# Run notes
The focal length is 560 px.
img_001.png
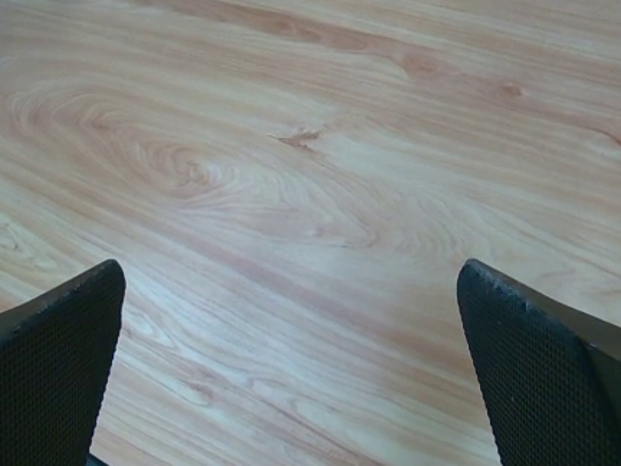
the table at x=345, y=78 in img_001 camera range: 30.4 centimeters
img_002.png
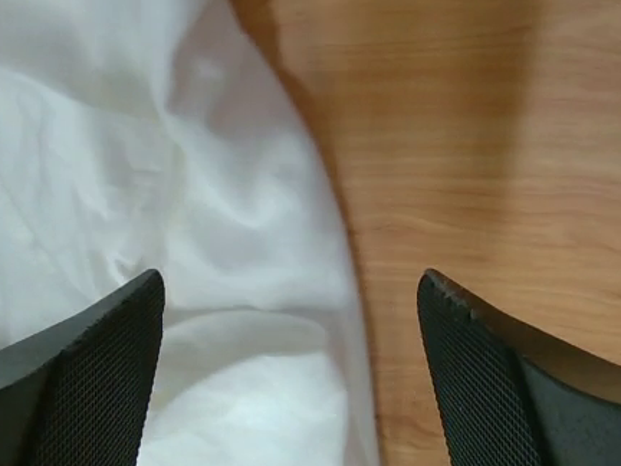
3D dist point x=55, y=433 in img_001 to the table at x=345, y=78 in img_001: 24.1 centimeters
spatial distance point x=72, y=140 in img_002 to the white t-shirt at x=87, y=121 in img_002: 1.1 centimeters
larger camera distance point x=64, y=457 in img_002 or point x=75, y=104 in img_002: point x=75, y=104 in img_002
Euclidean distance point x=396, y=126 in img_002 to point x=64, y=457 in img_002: 12.9 centimeters
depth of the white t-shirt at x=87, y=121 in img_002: 20.0 centimeters
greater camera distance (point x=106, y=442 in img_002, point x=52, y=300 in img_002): point x=52, y=300 in img_002
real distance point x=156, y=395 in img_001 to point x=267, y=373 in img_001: 6.5 centimeters
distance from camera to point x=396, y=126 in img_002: 17.4 centimeters
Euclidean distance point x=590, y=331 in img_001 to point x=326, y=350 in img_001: 19.0 centimeters
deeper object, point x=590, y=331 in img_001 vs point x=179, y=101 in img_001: point x=179, y=101 in img_001
